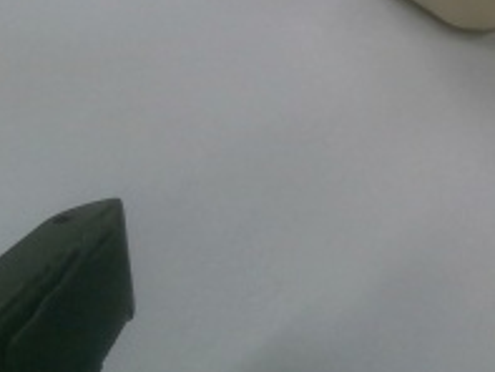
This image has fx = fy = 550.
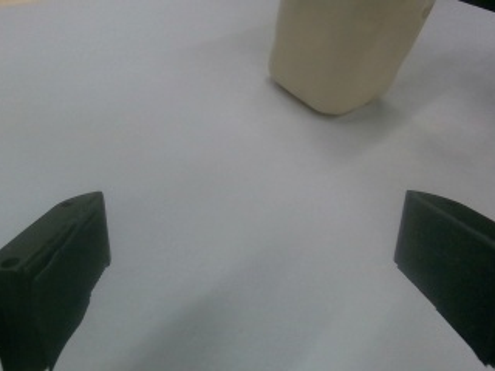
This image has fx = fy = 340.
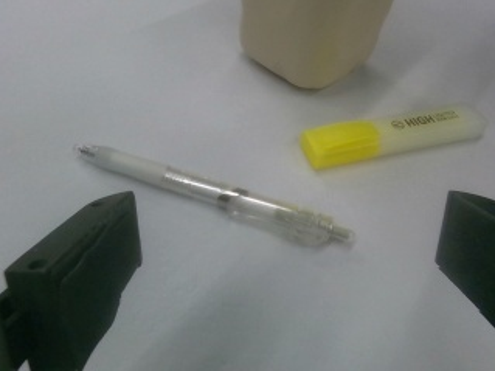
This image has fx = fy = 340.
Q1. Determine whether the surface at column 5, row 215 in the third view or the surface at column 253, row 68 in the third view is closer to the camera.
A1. surface at column 5, row 215 in the third view

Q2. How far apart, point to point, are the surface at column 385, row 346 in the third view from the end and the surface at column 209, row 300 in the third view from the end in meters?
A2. 0.049

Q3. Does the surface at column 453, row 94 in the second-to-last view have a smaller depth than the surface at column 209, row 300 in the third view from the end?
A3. No

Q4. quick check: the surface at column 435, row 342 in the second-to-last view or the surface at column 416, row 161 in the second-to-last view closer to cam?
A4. surface at column 435, row 342 in the second-to-last view

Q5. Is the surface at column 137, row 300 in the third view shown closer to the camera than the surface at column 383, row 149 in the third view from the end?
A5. Yes

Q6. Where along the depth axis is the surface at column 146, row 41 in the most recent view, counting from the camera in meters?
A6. 0.258

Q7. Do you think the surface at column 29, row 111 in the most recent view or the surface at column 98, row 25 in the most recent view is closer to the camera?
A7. surface at column 29, row 111 in the most recent view

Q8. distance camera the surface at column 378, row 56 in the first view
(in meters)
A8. 0.220

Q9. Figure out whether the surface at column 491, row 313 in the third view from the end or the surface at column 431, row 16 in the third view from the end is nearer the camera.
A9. surface at column 491, row 313 in the third view from the end

